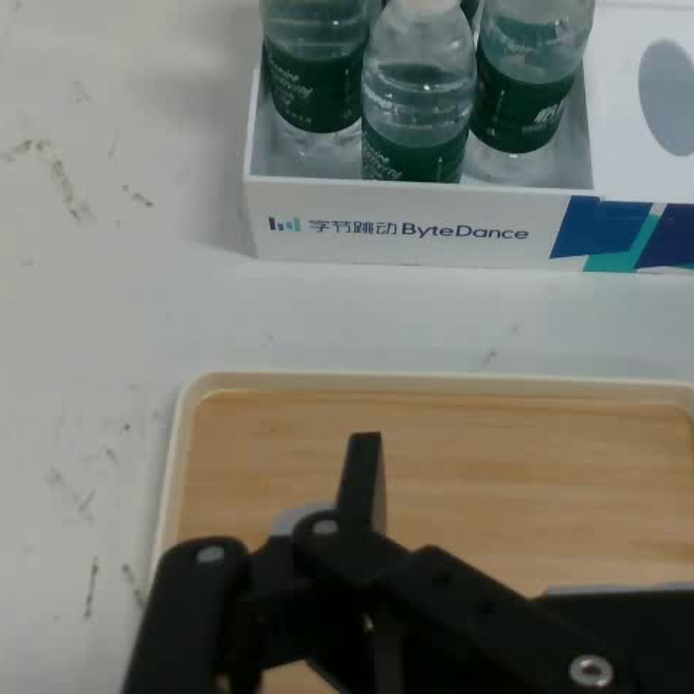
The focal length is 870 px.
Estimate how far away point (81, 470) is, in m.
0.468
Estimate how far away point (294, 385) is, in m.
0.489
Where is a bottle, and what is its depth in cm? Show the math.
Location: (421, 65)
Edge pixels: (363, 91), (474, 91)
Span in the image = 474 - 363 = 111 px
True span ≈ 5.6 cm
Distance from the camera = focal length × true span / span in the image = 870 × 5.6 / 111 = 43.9 cm
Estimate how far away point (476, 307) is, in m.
0.530
